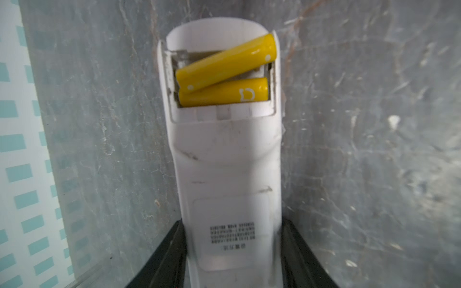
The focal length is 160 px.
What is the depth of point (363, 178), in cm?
7.6
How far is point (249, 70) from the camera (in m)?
0.07
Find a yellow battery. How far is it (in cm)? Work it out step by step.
Position in the image: (234, 61)
Opposite edges: (177, 83), (275, 45)
Span in pixels = sqrt((275 - 177)^2 + (83 - 45)^2) = 105 px
Physical span ≈ 4.4 cm
Distance from the camera = focal length * physical span / span in pixels = 160 * 4.4 / 105 = 6.7 cm
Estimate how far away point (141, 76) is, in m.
0.14
